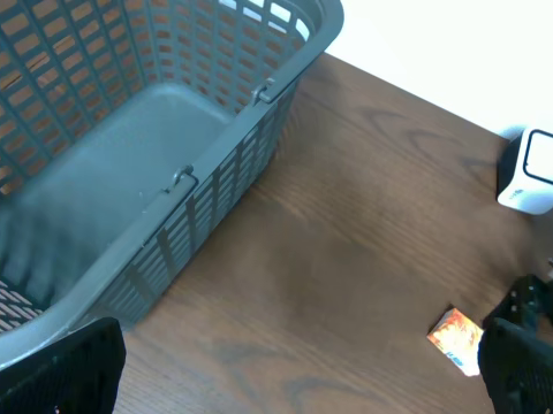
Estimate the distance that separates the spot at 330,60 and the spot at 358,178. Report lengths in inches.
10.4
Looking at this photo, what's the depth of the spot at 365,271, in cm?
53.2
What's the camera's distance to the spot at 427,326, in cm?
50.8
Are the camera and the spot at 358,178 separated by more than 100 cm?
No.
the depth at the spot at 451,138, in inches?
26.1
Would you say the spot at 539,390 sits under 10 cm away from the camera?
Yes.
